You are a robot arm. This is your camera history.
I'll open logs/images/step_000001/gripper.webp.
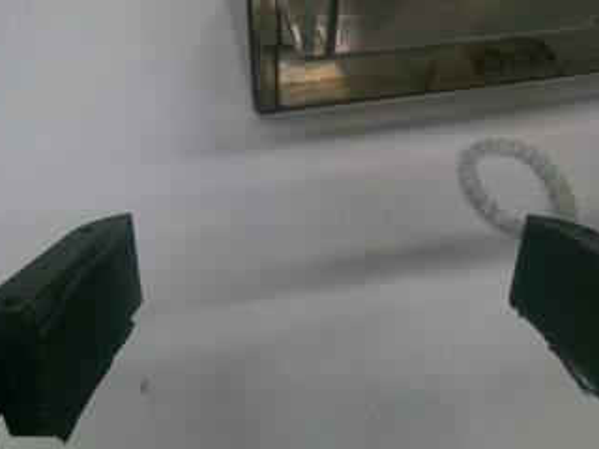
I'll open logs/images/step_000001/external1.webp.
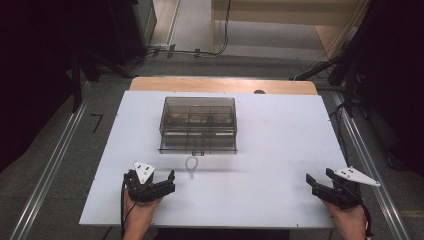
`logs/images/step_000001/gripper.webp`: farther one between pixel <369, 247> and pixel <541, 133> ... pixel <541, 133>
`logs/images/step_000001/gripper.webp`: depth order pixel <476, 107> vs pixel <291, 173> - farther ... pixel <476, 107>
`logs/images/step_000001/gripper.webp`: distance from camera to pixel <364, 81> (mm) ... 184
